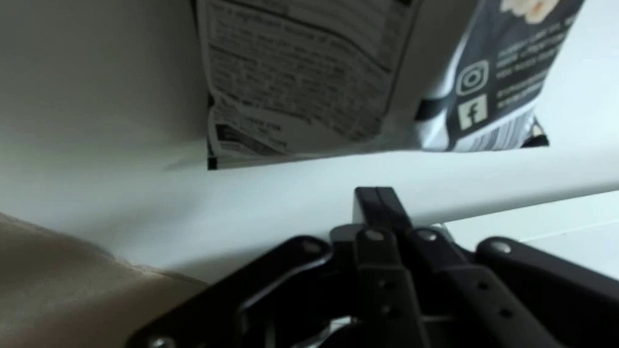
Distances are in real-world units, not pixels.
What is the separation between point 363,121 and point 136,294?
0.172 m

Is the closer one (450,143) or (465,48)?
(465,48)

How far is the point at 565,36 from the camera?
0.383 feet

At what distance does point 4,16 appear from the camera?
0.120 m

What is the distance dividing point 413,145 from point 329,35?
38 millimetres

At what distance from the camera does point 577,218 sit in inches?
10.62

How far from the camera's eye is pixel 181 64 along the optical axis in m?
0.145

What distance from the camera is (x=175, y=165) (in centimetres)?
17.6

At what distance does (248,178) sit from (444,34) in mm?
121

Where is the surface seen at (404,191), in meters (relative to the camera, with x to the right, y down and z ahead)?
(0.049, 0.009, 0.231)

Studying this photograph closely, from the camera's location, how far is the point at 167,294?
236mm

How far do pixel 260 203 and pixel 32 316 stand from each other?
129 millimetres

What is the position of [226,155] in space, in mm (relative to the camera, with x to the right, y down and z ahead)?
(-31, -7, 166)

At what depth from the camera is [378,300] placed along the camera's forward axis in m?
0.093

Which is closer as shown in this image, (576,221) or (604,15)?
(604,15)

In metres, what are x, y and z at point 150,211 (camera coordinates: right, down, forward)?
(-0.069, 0.016, 0.192)

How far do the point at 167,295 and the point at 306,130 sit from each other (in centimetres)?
15.2

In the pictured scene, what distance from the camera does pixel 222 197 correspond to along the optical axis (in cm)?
19.7

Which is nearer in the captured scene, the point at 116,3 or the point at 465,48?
the point at 465,48

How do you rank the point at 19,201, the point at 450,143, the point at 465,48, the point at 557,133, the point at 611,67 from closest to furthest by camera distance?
the point at 465,48 < the point at 450,143 < the point at 19,201 < the point at 611,67 < the point at 557,133

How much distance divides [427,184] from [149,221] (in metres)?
0.137

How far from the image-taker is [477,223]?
9.54 inches

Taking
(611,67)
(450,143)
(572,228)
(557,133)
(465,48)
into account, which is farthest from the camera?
(572,228)
